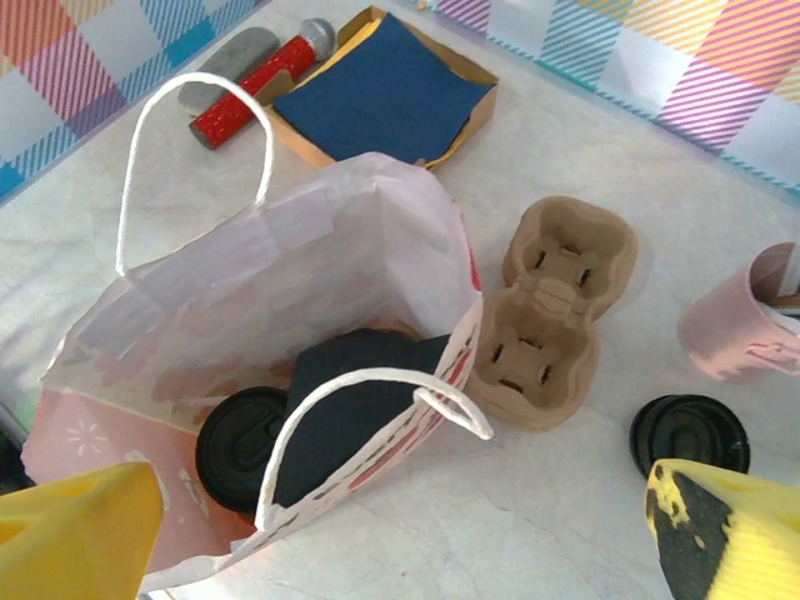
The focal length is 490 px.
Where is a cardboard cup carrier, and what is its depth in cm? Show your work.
Location: (550, 328)
Endpoints: (493, 293), (595, 330)
Apparent span = sqrt((595 - 493)^2 + (330 - 293)^2) = 109 px
Real span: about 9.1 cm
Distance from the camera = focal length * real span / apparent span = 490 * 9.1 / 109 = 40.9 cm
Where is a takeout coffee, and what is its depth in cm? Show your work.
Location: (251, 445)
Endpoints: (217, 501), (253, 388)
Apparent span = sqrt((253 - 217)^2 + (501 - 388)^2) = 119 px
Real span: about 8.1 cm
Distance from the camera = focal length * real span / apparent span = 490 * 8.1 / 119 = 33.4 cm
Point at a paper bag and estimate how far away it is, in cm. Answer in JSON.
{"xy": [314, 256], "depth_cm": 32.5}
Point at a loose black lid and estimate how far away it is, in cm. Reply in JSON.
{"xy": [690, 435], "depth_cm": 42.8}
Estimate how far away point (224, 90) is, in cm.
61.2
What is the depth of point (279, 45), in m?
0.654
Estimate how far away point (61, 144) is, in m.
0.676
